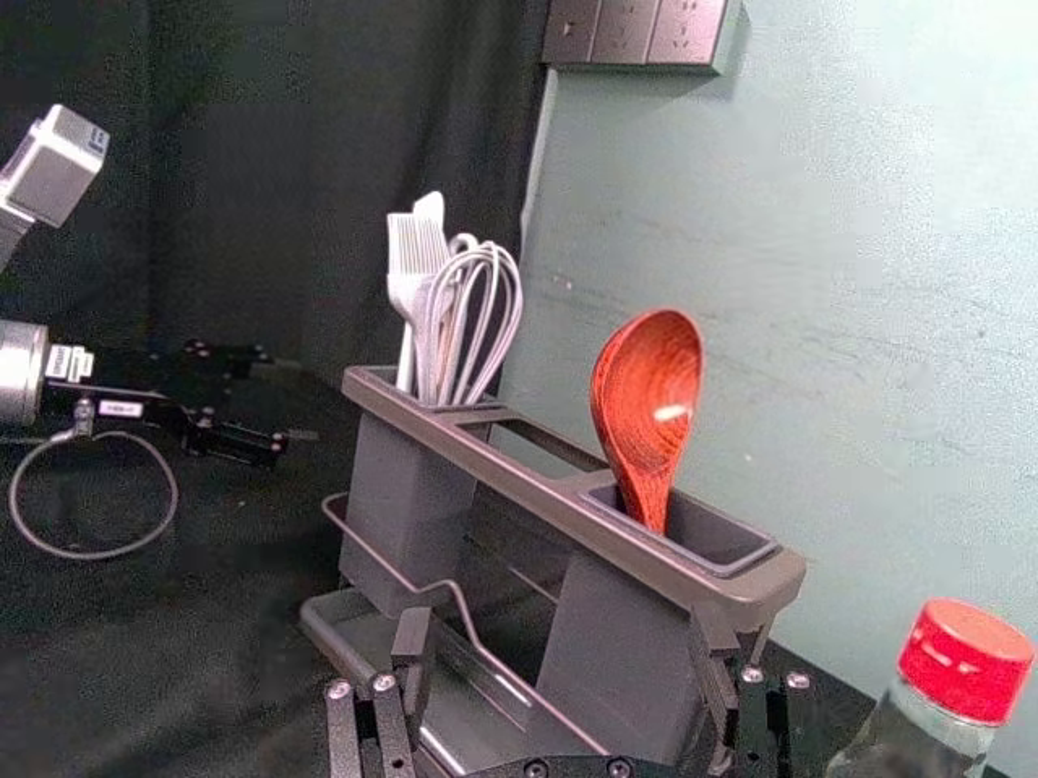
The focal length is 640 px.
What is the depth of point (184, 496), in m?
0.479
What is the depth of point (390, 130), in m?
0.846
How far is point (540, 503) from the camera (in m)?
0.247
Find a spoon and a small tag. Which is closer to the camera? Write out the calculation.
Spoon: pixel (646, 373), depth ≈ 26.2 cm
Small tag: pixel (109, 406), depth ≈ 36.1 cm
Comparison: 26.2 < 36.1
Closer: spoon
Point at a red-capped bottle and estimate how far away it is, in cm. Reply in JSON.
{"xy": [964, 663], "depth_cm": 18.1}
